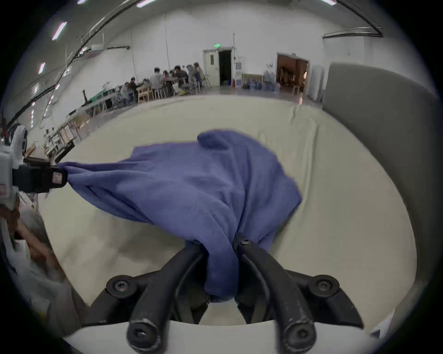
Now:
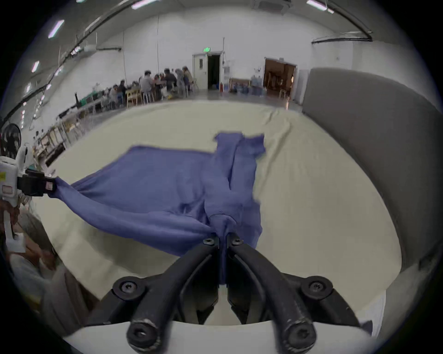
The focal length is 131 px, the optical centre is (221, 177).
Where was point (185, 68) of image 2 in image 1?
[196, 64]
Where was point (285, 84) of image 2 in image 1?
[297, 80]
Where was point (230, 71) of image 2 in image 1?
[242, 67]
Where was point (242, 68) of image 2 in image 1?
[254, 64]
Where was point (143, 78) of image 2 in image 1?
[153, 76]
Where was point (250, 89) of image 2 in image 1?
[263, 85]
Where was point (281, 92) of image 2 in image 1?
[294, 88]
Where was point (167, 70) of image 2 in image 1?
[177, 67]
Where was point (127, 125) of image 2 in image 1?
[138, 121]
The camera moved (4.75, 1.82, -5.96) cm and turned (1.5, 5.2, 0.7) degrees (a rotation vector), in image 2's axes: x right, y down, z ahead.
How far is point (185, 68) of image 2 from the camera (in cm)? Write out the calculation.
Match in image 1: (196, 64)
Lens distortion: too large to triangulate
Depth ≈ 404.4 cm
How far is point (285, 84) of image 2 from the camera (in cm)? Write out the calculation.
Match in image 1: (297, 80)
Lens distortion: too large to triangulate
Depth ≈ 554.8 cm
